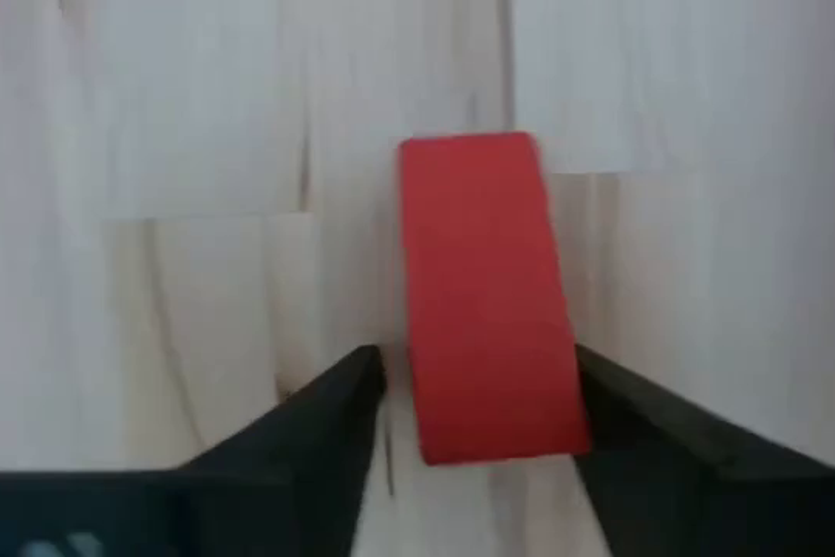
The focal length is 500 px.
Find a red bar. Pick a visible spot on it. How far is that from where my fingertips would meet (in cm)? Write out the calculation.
Where the fingertips would meet: at (468, 367), depth: about 10.9 cm
Red bar: at (486, 294), depth: about 7.7 cm
Forward = object depth - fingertip depth = 7.7 - 10.9 = -3.2 cm
Right of the fingertips: about 0.0 cm
Down from the fingertips: about -1.7 cm
Total distance = sqrt(forward^2 + right^2 + down^2) = sqrt((-3.2)^2 + 0.0^2 + (-1.7)^2) = 3.6 cm
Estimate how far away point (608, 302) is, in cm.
10.0
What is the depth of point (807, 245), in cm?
10.0
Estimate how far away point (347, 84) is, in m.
0.092
